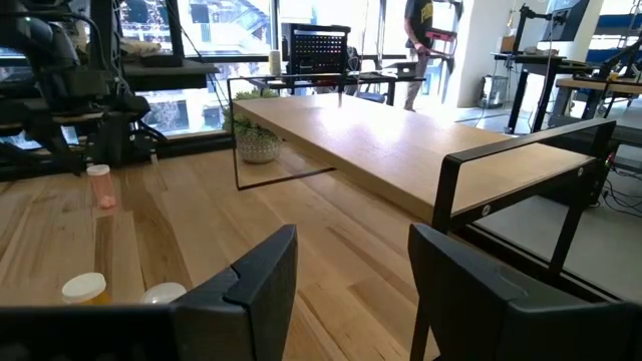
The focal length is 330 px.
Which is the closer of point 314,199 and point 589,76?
point 314,199

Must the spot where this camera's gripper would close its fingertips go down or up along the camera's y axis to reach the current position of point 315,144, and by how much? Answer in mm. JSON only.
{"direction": "up", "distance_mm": 51}

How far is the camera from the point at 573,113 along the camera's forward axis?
2.917m

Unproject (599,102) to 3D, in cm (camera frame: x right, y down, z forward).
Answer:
(228.9, -65.7, 270.2)

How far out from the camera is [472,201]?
19.7cm

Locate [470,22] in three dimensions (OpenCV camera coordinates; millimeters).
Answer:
(2056, -2264, 4605)

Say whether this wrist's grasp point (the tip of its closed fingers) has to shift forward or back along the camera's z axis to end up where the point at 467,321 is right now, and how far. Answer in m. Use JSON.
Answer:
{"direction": "back", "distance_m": 0.038}

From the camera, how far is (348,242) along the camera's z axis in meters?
0.417

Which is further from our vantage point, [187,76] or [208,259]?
[187,76]

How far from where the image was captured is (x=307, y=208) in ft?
1.625

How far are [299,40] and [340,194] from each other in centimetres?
204.8

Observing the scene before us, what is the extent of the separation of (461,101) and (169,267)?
5.335 m

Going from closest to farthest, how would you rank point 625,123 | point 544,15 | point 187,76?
1. point 187,76
2. point 625,123
3. point 544,15

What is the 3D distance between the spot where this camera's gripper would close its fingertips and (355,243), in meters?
0.313

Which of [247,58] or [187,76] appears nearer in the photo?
[187,76]

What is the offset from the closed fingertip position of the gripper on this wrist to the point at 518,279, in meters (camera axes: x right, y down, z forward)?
(0.030, 0.002, -0.042)

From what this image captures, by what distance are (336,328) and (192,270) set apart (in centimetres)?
17.4

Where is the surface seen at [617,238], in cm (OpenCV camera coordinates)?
(166.4, 32.9, 184.3)

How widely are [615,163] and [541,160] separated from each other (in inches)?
120.37

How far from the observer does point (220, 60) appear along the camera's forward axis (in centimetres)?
339.5

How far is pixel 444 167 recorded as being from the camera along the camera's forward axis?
0.171m

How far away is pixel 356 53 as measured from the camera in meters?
3.504

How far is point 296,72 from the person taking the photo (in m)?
2.411

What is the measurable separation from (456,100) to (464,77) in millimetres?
350

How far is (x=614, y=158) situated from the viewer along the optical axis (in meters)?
2.550

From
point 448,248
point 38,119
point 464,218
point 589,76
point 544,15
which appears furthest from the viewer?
point 544,15

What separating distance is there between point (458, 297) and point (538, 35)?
12.979 feet
